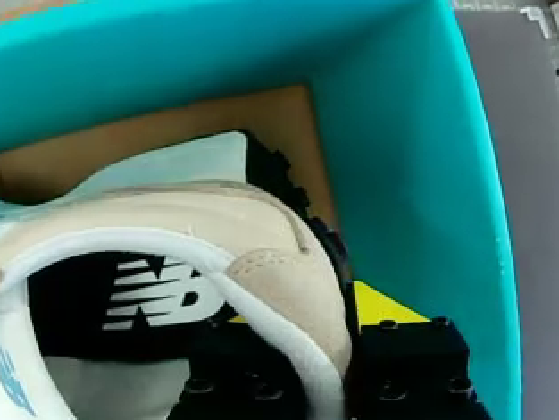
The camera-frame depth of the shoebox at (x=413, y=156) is 156 millimetres.
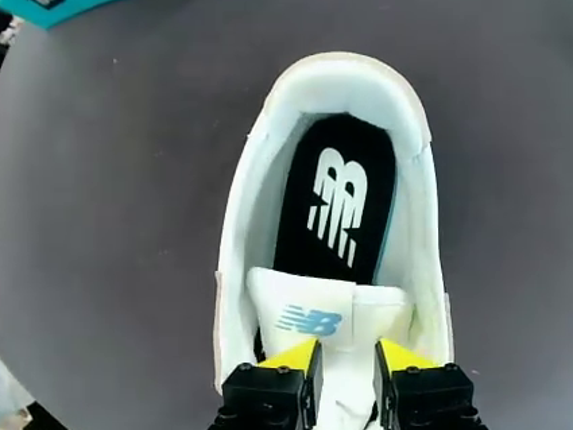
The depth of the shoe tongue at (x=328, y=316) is 108 millimetres.
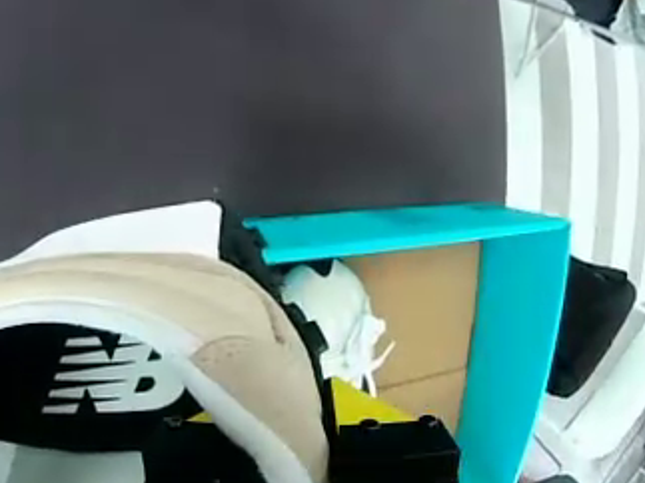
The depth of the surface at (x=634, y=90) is 1673 millimetres.
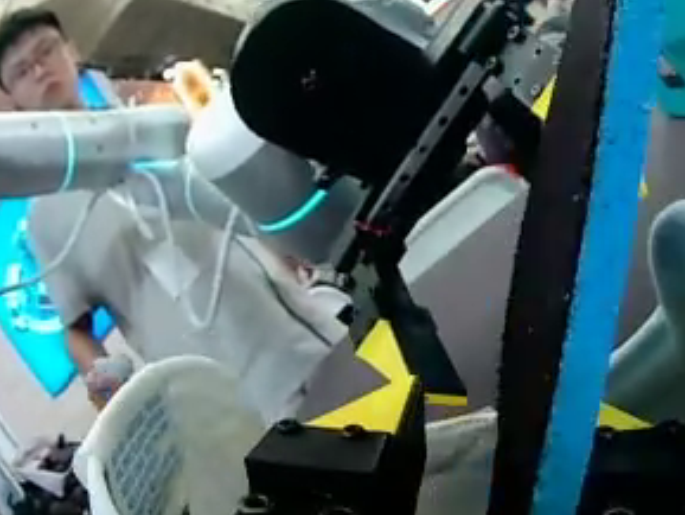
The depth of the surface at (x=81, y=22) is 4810 millimetres.
